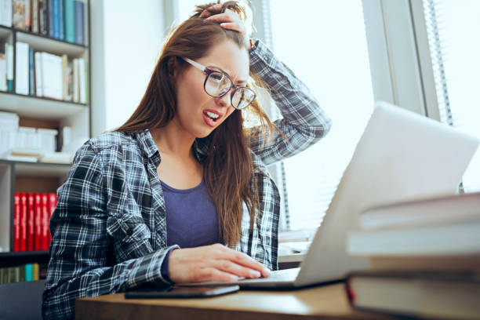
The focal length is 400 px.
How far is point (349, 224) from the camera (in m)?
0.42
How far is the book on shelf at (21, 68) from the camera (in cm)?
226.6
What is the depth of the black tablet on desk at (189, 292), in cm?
46.5
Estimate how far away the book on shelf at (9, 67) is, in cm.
220.9
